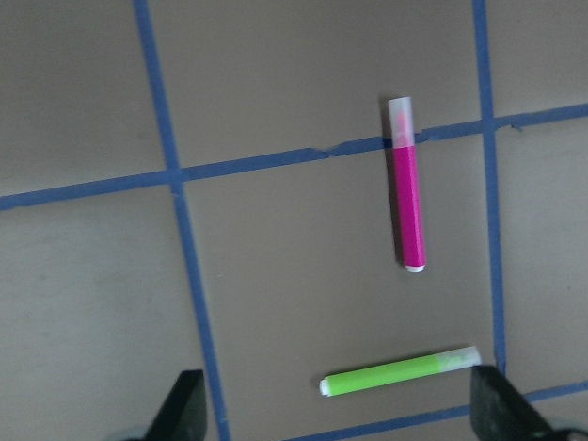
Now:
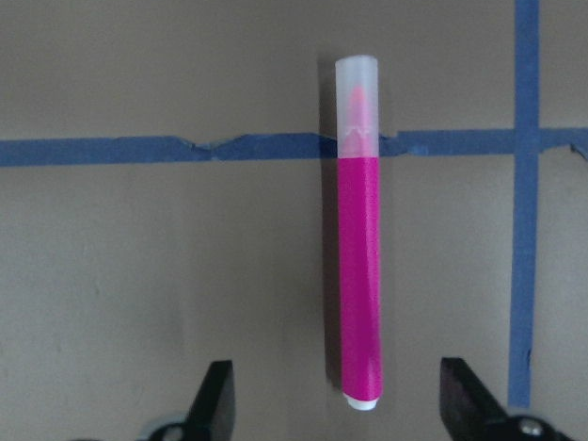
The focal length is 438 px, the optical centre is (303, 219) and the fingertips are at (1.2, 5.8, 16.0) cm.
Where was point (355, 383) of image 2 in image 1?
[411, 258]
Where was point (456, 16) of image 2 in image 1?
[447, 66]
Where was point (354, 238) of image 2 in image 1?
[405, 187]
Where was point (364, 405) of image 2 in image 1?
[417, 269]
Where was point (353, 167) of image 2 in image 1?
[402, 152]
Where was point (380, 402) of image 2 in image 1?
[425, 268]
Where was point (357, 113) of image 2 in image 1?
[402, 126]
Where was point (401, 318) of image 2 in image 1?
[431, 225]
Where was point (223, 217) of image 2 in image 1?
[337, 186]
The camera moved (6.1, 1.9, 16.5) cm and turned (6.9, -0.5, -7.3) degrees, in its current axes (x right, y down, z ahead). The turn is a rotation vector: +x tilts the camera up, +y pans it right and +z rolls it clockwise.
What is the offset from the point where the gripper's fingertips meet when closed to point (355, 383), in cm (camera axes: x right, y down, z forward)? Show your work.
In image 1: (411, 258)
Lens distortion: small
With the camera's turn undone = (411, 258) rotated by (-6.9, 0.5, 7.3) degrees = (408, 326)
Shift in y = 326 - 383 = -57 px
Pixels from centre = 326 - 219 = 107 px
Depth = (focal length * move down - pixels from centre * move ahead) / shift = (438 * 1.9 - 107 * 16.5) / (-57) = (832.2 - 1765.5) / (-57) = -933.3 / (-57) = 16.4 cm
Right of the camera = (x - centre x) * depth / focal length = (355 - 303) * 16.4 / 438 = 1.9 cm
Down from the camera = (y - centre y) * depth / focal length = (383 - 219) * 16.4 / 438 = 6.1 cm
From the fingertips = (right, down, depth) - fingertips = (1.9, 6.1, 16.4) - (1.2, 5.8, 16.0) = (0.7, 0.3, 0.4) cm
If I closed now, would that point be between the fingertips? yes
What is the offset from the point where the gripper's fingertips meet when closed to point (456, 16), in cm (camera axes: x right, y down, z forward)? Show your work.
In image 1: (447, 66)
Lens distortion: small
With the camera's turn undone = (447, 66) rotated by (-6.9, 0.5, 7.3) degrees = (461, 141)
Shift in y = 141 - 16 = 125 px
Pixels from centre = 141 - 219 = -78 px
Depth = (focal length * move down - pixels from centre * move ahead) / shift = (438 * 1.9 - (-78) * 16.5) / 125 = (832.2 - (-1287)) / 125 = 2119.2 / 125 = 17.0 cm
Right of the camera = (x - centre x) * depth / focal length = (456 - 303) * 17.0 / 438 = 5.9 cm
Down from the camera = (y - centre y) * depth / focal length = (16 - 219) * 17.0 / 438 = -7.9 cm
From the fingertips = (right, down, depth) - fingertips = (5.9, -7.9, 17.0) - (1.2, 5.8, 16.0) = (4.7, -13.7, 1.0) cm
If I closed now, would that point be between the fingertips? no
